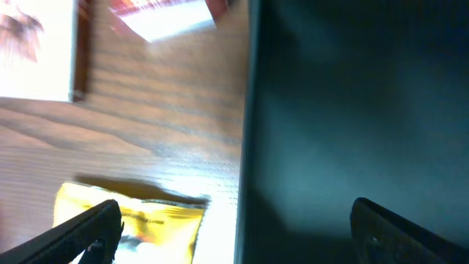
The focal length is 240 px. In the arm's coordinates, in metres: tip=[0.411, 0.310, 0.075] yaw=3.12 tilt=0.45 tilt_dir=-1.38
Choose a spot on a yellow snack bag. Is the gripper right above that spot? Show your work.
Yellow snack bag: at (162, 222)
Spot straight below the gripper: (244, 179)
Error right in the picture ≈ -0.056 m
Error up in the picture ≈ -0.029 m
Picture right, in the arm's axes = (cos(yaw), sin(yaw)) = (cos(3.12), sin(3.12)) = (-1.000, 0.022)
Picture up, in the arm's axes = (-sin(yaw), cos(yaw)) = (-0.022, -1.000)
Move = error right × picture right + error up × picture up = -0.056 × (-1.000, 0.022) + (-0.029) × (-0.022, -1.000) = (0.057, 0.028) m
Goal = tip + move = (0.411, 0.310) + (0.057, 0.028) = (0.468, 0.338) m
Length of the move = √(0.057² + 0.028²) = 0.064 m
Lined up (within 0.02 m)? 0.064 ≥ 0.02, so no
